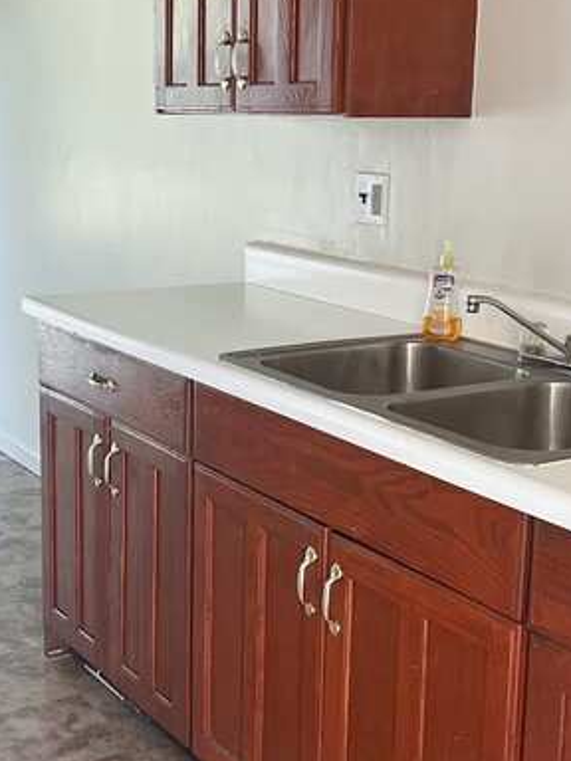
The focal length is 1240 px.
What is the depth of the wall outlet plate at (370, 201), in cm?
279.7
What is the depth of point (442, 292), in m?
2.463
